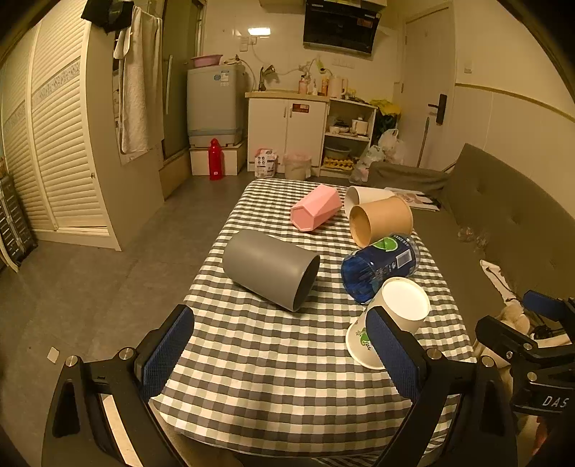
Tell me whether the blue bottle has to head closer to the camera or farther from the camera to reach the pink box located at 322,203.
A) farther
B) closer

A) farther

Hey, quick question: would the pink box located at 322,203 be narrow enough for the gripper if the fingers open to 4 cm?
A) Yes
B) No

B) No

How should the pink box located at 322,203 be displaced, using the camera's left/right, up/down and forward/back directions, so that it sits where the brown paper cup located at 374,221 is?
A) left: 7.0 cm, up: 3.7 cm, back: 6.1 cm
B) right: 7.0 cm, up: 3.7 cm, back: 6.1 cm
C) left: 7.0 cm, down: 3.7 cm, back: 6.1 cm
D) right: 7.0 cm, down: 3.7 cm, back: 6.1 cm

D) right: 7.0 cm, down: 3.7 cm, back: 6.1 cm

